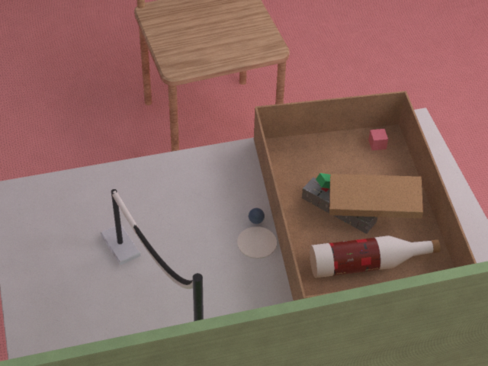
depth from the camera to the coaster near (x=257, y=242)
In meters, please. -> 2.34
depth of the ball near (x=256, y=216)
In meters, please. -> 2.35
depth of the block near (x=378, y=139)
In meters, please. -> 2.52
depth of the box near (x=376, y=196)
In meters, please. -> 2.31
